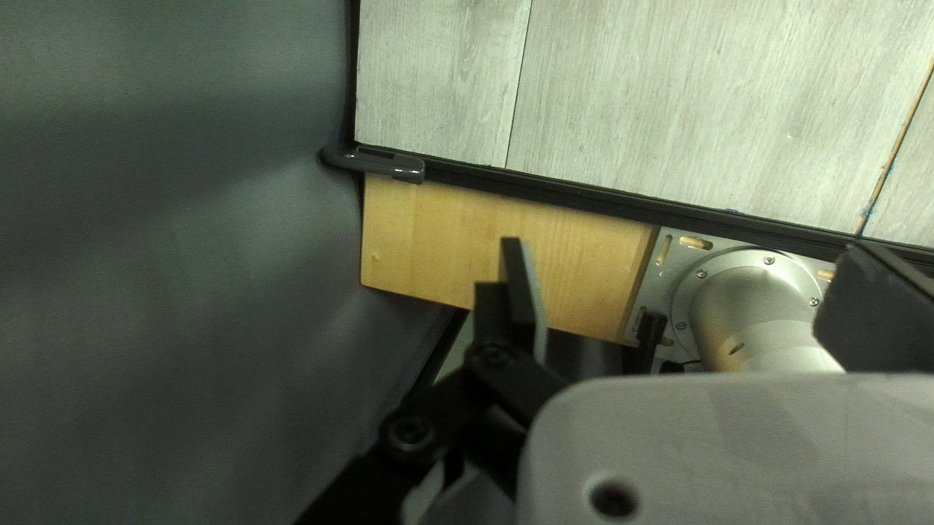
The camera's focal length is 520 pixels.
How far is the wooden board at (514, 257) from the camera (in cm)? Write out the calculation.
Actual size ≈ 28.8 cm
Edges: (364, 226), (636, 284)
Size in pixels = sqrt((636 - 364)^2 + (284 - 226)^2) = 278 px
Depth = focal length * actual size / size in pixels = 520 * 28.8 / 278 = 53.9 cm
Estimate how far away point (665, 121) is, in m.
0.454
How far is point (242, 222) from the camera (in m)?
0.413
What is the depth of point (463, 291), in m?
0.565
